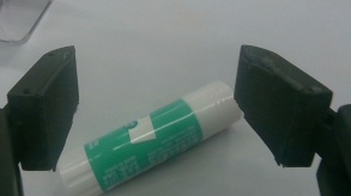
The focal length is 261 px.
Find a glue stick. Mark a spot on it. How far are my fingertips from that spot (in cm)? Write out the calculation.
Where the fingertips would meet: at (159, 81), depth ≈ 11.2 cm
Glue stick: at (155, 140), depth ≈ 12.8 cm
Forward = object depth - fingertip depth = 12.8 - 11.2 = 1.6 cm
Right of the fingertips ≈ -0.1 cm
Down from the fingertips ≈ 3.0 cm
Total distance = √(forward² + right² + down²) = √(1.6² + (-0.1)² + 3.0²) = 3.4 cm
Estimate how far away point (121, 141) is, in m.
0.13
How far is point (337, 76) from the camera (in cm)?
17.3
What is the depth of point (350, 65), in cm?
17.7
